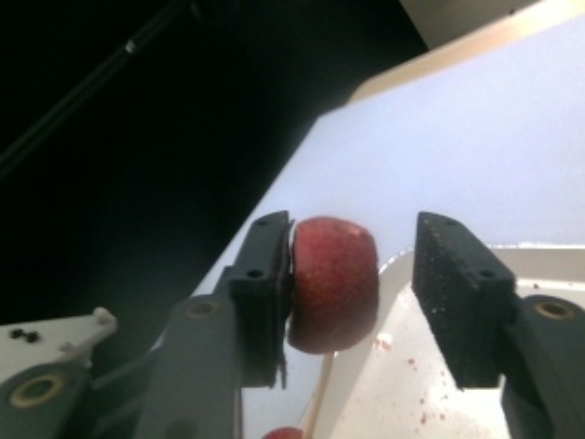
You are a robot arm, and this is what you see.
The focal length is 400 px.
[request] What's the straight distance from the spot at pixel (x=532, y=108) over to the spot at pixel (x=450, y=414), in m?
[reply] 0.210 meters
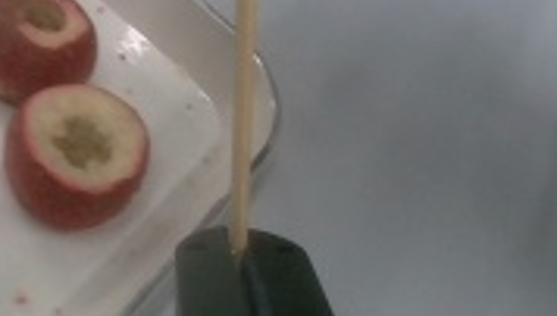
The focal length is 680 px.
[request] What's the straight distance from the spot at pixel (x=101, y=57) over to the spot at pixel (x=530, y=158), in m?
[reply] 0.165 meters
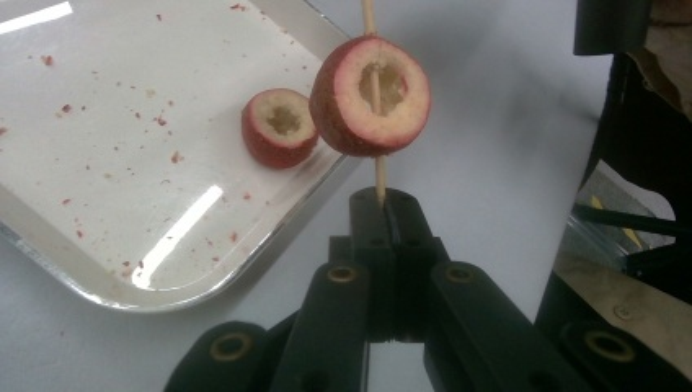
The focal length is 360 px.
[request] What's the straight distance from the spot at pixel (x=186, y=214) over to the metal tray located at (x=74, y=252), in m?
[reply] 0.034 meters
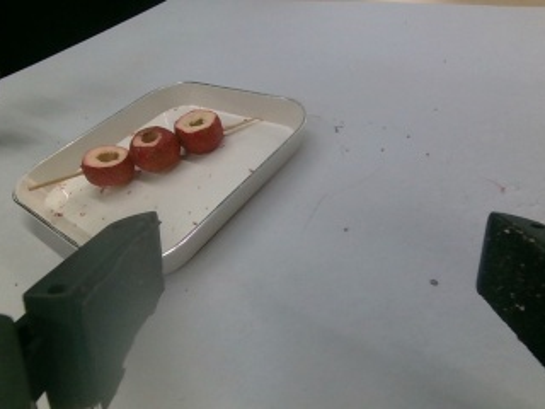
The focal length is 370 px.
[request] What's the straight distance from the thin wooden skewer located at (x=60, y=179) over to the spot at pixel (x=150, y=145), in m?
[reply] 0.082 meters
